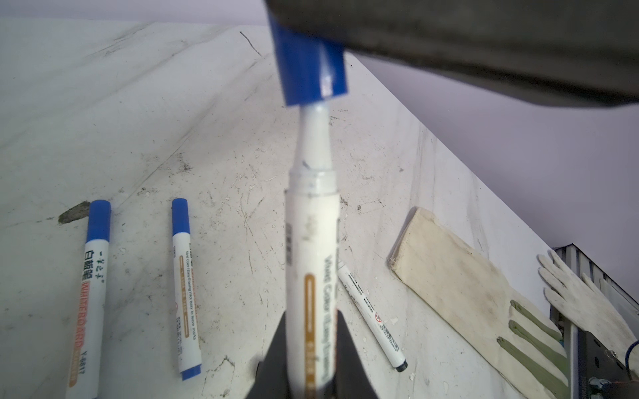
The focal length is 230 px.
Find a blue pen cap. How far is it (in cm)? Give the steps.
Pixel: (180, 205)
Edges: (179, 198), (181, 232)
Apparent size = √((181 - 179)² + (232 - 198)²) = 34 px
True size ≈ 3.2 cm
Depth = focal length · true size / apparent size = 230 · 3.2 / 34 = 21.6 cm
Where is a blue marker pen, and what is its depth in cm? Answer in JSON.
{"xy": [189, 355], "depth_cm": 15.9}
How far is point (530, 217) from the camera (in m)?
0.502
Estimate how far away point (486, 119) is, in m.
0.488
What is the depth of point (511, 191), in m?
0.509
